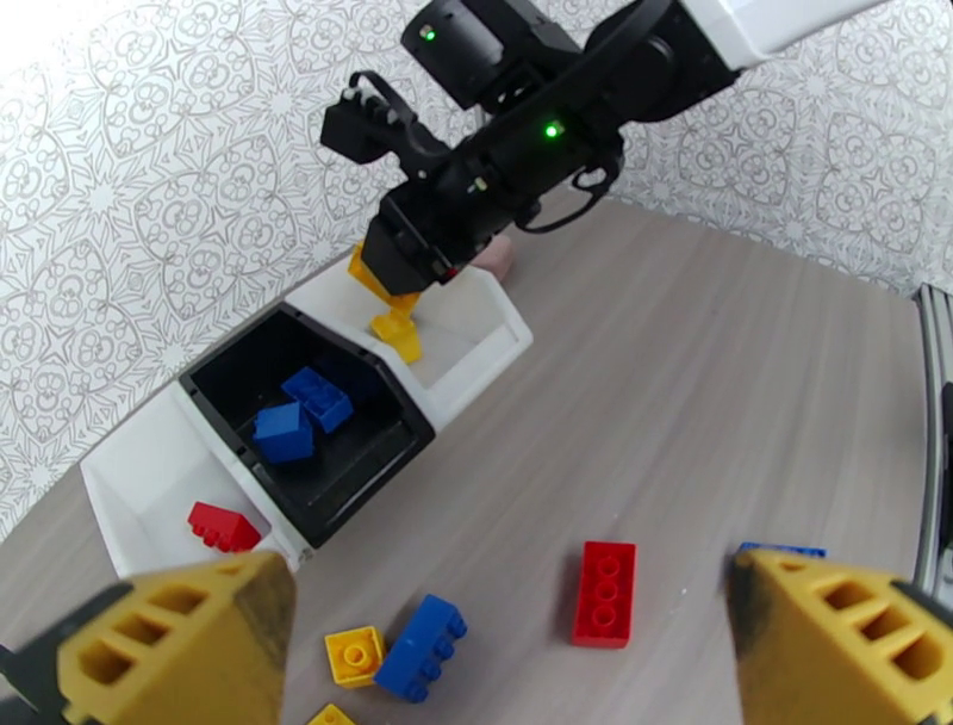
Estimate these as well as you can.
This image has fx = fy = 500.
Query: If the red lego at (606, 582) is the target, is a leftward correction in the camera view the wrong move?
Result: yes
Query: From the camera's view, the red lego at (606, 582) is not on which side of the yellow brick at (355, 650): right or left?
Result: left
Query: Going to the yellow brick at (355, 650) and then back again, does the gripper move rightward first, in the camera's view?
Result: no
